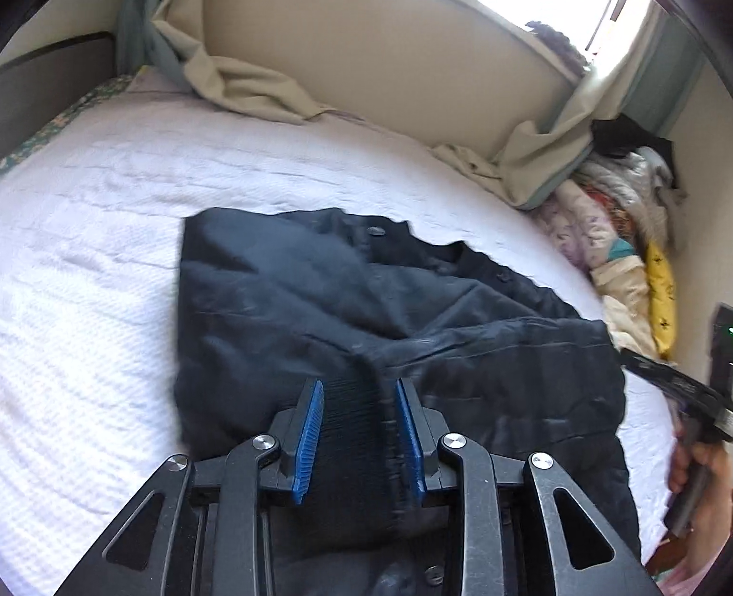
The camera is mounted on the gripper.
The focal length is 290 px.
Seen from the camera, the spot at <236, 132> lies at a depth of 44.8 cm.
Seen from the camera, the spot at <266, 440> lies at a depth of 7.4 cm.
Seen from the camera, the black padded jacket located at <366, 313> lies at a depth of 22.1 cm.
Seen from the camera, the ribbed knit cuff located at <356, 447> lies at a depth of 13.2 cm.
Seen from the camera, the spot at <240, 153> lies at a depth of 40.2 cm.
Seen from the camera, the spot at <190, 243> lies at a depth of 18.0 cm.
